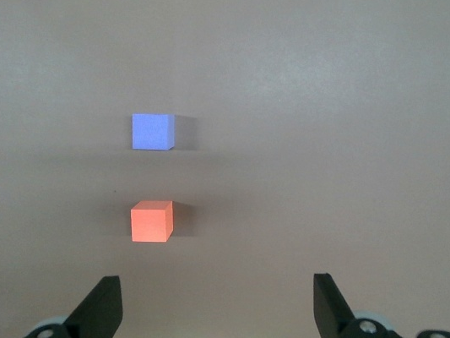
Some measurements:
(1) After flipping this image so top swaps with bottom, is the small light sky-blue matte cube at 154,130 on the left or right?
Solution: Left.
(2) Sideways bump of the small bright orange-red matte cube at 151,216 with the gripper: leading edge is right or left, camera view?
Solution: Left.
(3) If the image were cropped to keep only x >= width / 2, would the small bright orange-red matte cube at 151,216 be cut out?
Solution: Yes.
